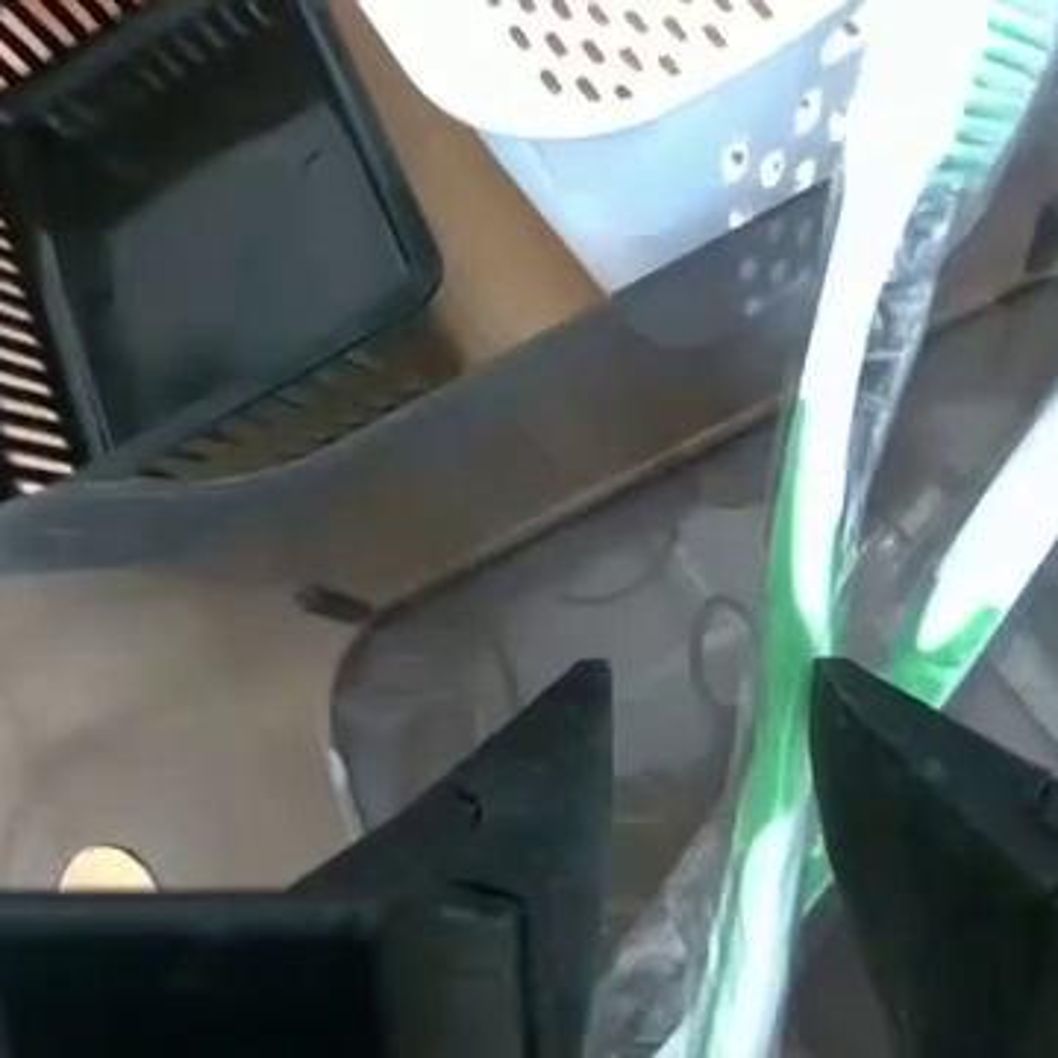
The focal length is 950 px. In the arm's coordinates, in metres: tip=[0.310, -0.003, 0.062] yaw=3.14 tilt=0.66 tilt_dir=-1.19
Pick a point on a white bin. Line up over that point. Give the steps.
White bin: at (653, 107)
Going straight down, the gripper lands at: (769, 718)
Error right in the picture ~ 0.000 m
Error up in the picture ~ 0.060 m
Picture right, in the arm's axes = (cos(yaw), sin(yaw)) = (cos(3.14), sin(3.14)) = (-1.000, 0.002)
Picture up, in the arm's axes = (-sin(yaw), cos(yaw)) = (-0.002, -1.000)
Move = error right * picture right + error up * picture up = 0.000 * (-1.000, 0.002) + 0.060 * (-0.002, -1.000) = (0.000, -0.060) m
Target = tip + move = (0.310, -0.003) + (0.000, -0.060) = (0.310, -0.063) m
Length of the move = sqrt(0.000**2 + (-0.060)**2) = 0.060 m
Lined up already (within 0.02 m)? 0.060 >= 0.02, so no
